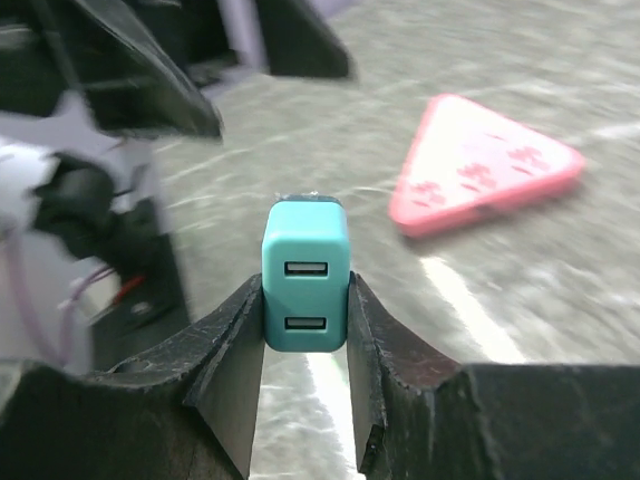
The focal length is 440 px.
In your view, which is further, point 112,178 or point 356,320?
point 112,178

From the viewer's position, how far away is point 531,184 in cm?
34.1

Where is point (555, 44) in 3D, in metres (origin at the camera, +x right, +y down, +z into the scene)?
(0.246, -0.204, 0.448)

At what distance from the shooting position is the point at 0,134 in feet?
2.147

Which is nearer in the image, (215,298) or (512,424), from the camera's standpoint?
(512,424)

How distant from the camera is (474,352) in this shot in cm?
32.0

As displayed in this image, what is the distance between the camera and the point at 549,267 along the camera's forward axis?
0.330 meters

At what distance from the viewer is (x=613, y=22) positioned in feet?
1.414

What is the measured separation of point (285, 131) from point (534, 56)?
0.971 ft

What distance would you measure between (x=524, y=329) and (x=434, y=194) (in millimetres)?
127

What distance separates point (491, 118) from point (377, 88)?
193mm

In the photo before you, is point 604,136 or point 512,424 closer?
point 512,424

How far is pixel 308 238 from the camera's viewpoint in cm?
12.5

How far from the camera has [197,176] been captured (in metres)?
0.591

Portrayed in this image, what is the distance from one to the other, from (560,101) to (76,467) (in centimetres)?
47.2

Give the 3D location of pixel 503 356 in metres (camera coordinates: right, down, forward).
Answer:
(0.130, 0.082, 0.310)

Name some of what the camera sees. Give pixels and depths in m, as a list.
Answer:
- pink triangular socket block (481, 172): 0.360 m

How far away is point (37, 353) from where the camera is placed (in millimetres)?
528
